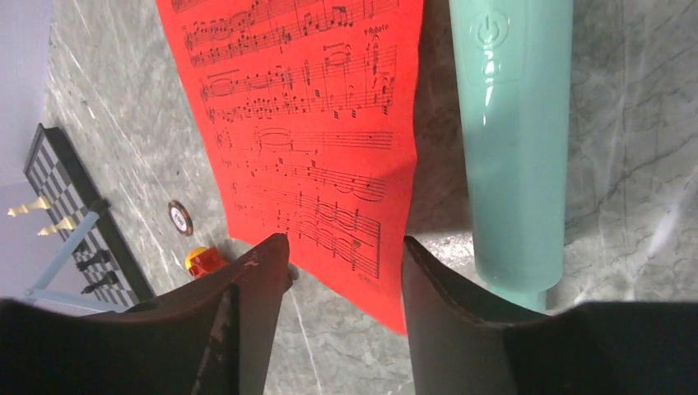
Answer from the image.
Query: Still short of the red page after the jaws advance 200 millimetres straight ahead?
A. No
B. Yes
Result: A
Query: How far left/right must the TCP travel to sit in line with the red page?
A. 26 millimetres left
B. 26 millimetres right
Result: A
